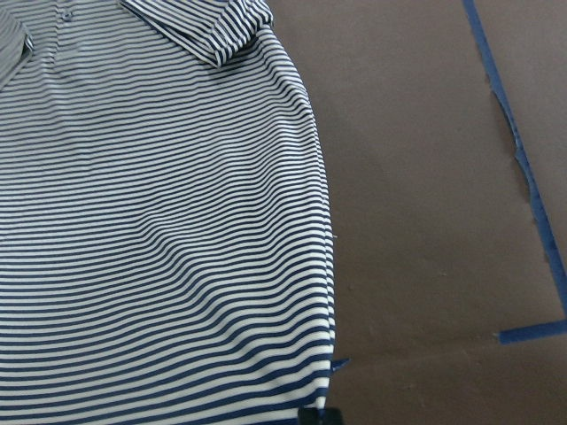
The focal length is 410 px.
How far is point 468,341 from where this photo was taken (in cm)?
32.1

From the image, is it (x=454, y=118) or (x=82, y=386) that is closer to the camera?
(x=82, y=386)

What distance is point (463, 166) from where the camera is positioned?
35.3 cm

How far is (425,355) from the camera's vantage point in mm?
322

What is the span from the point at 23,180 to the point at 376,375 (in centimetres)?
33.4

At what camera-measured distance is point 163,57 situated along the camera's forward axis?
0.37 metres

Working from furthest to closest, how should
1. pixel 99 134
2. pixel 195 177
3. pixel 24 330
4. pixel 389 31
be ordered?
pixel 389 31
pixel 99 134
pixel 195 177
pixel 24 330

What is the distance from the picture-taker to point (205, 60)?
1.188 ft

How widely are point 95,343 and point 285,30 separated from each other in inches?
12.70

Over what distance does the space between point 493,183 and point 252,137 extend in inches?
8.11

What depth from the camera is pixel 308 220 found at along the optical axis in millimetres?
262

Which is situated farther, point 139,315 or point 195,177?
point 195,177

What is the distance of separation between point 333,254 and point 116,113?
225 mm

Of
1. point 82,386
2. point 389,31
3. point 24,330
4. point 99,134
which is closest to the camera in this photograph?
point 82,386

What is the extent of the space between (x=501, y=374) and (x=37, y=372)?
0.33 metres

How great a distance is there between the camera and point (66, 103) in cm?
36.2

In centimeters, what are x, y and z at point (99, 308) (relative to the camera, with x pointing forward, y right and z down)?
(27.8, -12.5, 6.6)

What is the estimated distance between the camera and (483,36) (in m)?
0.38

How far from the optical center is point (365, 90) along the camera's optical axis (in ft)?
1.25

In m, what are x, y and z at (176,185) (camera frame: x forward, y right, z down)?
(0.330, -0.087, -0.021)

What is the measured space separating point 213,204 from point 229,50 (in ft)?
0.47

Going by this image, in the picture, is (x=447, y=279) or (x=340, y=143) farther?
(x=340, y=143)

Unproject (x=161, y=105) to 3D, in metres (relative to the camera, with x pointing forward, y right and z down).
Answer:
(0.358, -0.108, -0.092)
